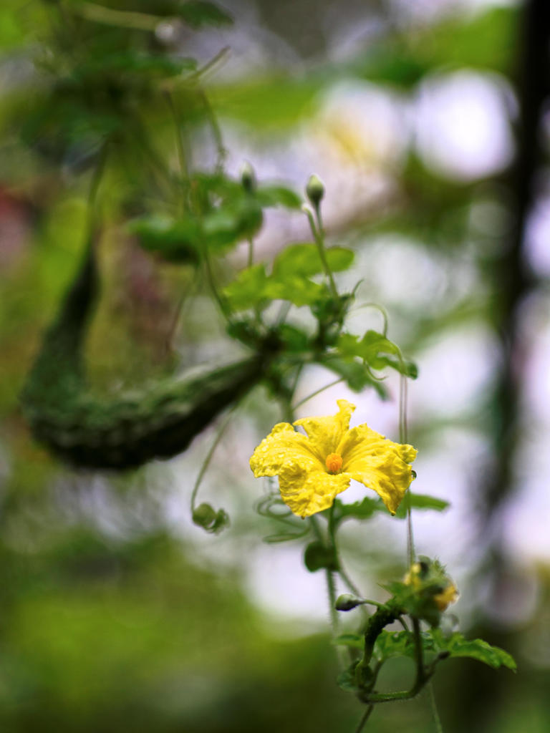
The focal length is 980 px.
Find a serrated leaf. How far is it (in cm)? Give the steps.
Pixel: (475, 650)
Edges: (433, 637), (515, 663)
Span in pixels = sqrt((515 - 433)^2 + (663 - 637)^2) = 86 px
True span: about 1.8 cm
Distance = focal length * true span / span in pixels = 980 * 1.8 / 86 = 20.5 cm
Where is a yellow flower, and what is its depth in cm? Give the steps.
Pixel: (332, 461)
Edges: (251, 458), (409, 467)
Span in pixels = sqrt((409 - 251)^2 + (467 - 458)^2) = 158 px
True span: about 3.4 cm
Distance = focal length * true span / span in pixels = 980 * 3.4 / 158 = 21.1 cm
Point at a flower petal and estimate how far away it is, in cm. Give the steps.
Pixel: (377, 463)
Edges: (346, 432), (404, 491)
Span in pixels = sqrt((404 - 346)^2 + (491 - 432)^2) = 83 px
True span: about 1.7 cm
Distance = focal length * true span / span in pixels = 980 * 1.7 / 83 = 20.1 cm
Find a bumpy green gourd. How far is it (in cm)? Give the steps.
Pixel: (124, 414)
Edges: (30, 374), (213, 418)
Span in pixels = sqrt((213 - 30)^2 + (418 - 374)^2) = 188 px
True span: about 5.5 cm
Distance = focal length * true span / span in pixels = 980 * 5.5 / 188 = 28.7 cm
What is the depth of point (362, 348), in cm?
24.3
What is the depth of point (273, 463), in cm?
20.8
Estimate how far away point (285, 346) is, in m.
0.268
